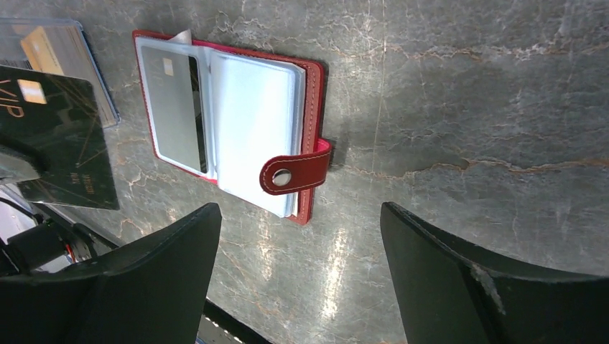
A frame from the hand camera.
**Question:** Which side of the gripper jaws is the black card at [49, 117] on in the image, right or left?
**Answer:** Left.

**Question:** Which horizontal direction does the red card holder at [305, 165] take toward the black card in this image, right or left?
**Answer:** Left.

